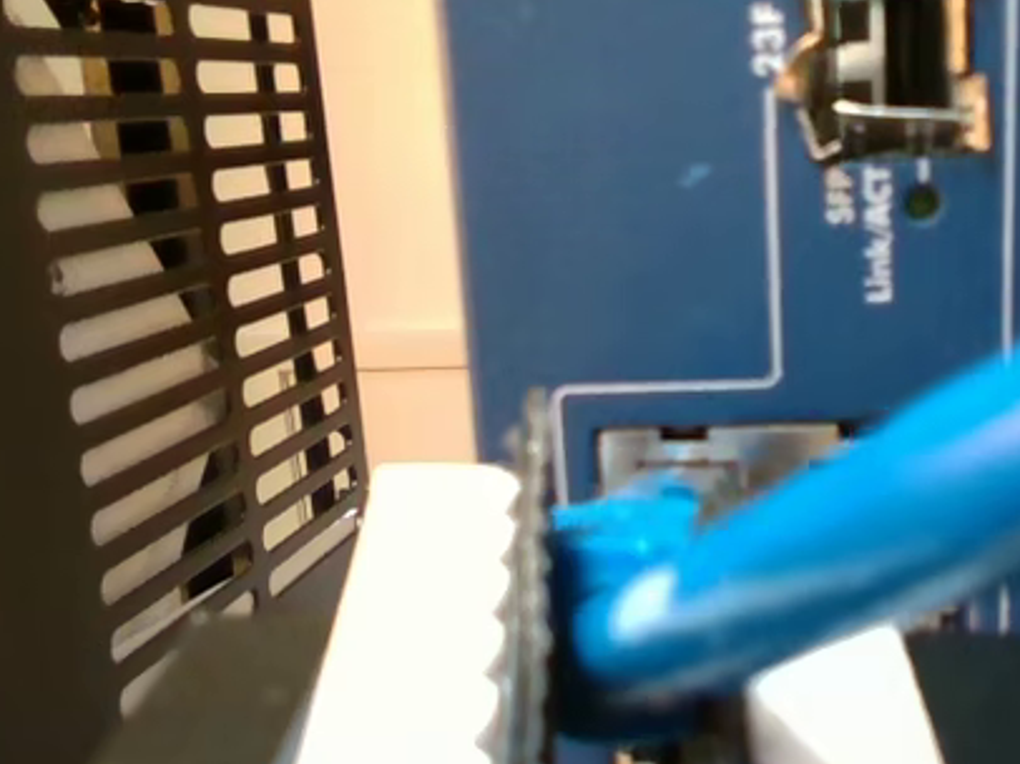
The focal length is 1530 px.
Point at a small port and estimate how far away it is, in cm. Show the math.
Position in the image: (880, 79)
Endpoints: (788, 67), (971, 54)
Span in the image = √((971 − 788)² + (67 − 54)²) = 183 px
Actual span ≈ 1.2 cm
Depth = focal length × actual span / span in the image = 1530 × 1.2 / 183 = 10.0 cm
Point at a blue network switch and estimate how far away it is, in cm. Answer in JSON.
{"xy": [674, 270], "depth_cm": 10.6}
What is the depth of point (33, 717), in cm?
33.1
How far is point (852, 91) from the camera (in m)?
0.101
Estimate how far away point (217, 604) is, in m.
0.420
